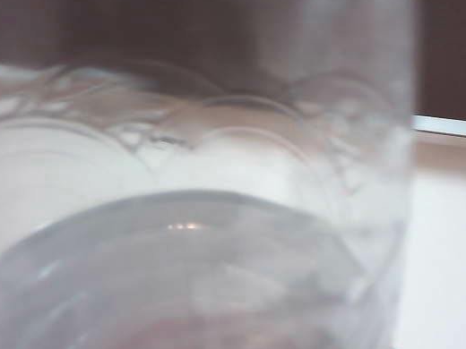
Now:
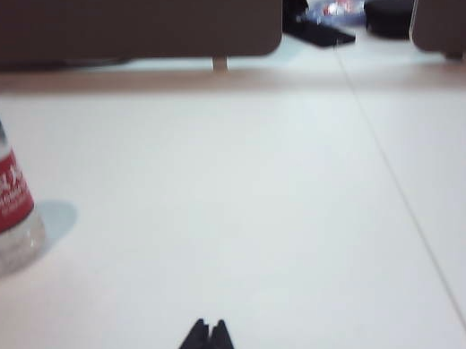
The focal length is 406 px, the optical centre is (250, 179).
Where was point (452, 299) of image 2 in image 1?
out of view
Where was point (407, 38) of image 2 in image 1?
out of view
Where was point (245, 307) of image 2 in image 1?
out of view
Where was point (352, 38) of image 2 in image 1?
out of view
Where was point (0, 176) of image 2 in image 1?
out of view
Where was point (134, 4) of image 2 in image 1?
[427, 38]
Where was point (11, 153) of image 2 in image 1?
out of view
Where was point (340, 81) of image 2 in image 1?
out of view
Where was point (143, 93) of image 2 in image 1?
[414, 172]
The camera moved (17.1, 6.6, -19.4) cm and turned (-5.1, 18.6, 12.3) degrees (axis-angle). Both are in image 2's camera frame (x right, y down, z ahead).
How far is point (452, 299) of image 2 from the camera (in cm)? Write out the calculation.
In image 1: out of view, so can't triangulate
Depth ~ 26.5 cm
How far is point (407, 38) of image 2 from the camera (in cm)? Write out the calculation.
In image 1: out of view, so can't triangulate
Depth ~ 77.7 cm
